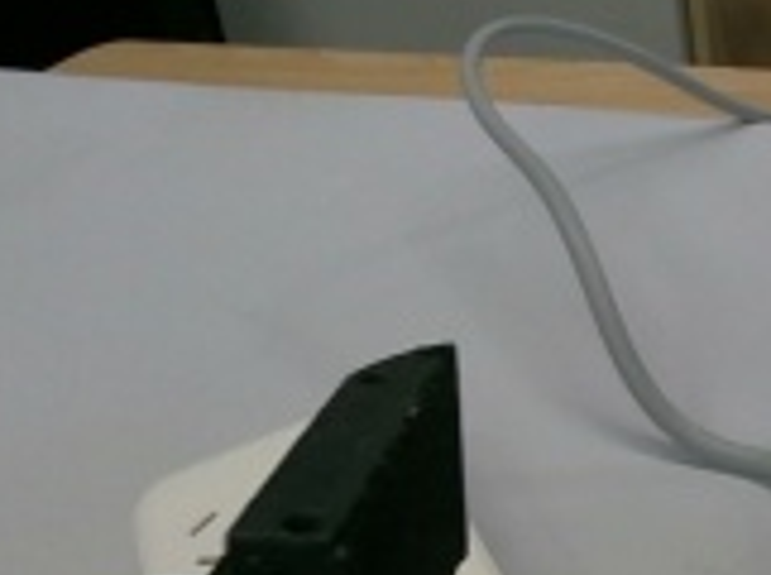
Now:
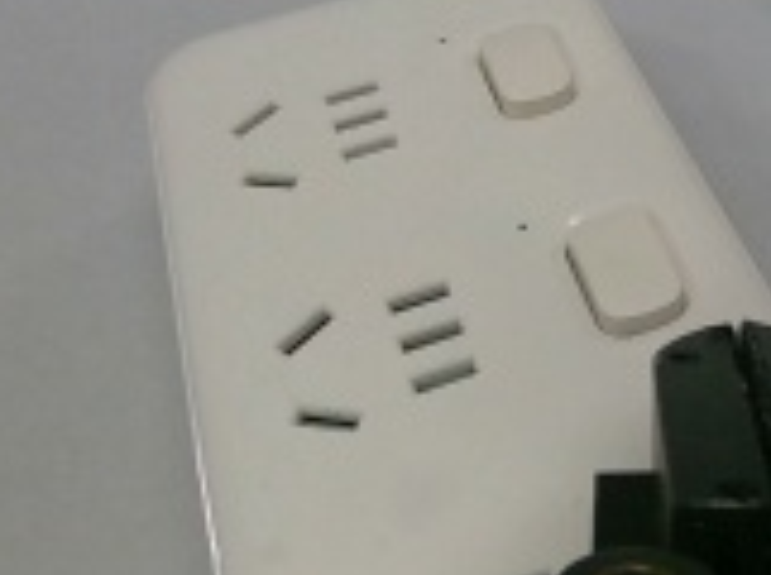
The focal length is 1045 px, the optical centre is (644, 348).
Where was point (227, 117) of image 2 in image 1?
[185, 524]
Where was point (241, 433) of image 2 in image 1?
out of view
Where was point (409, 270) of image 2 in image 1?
out of view
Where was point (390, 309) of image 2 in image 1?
out of view
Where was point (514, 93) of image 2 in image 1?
hidden
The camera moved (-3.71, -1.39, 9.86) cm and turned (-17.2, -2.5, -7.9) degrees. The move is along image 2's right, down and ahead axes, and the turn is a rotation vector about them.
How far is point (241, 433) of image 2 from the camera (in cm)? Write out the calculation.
Same point in image 1: out of view, so can't triangulate
Depth by eye ≈ 11.8 cm
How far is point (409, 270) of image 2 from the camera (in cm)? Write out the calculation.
Same point in image 1: out of view, so can't triangulate
Depth by eye ≈ 13.1 cm
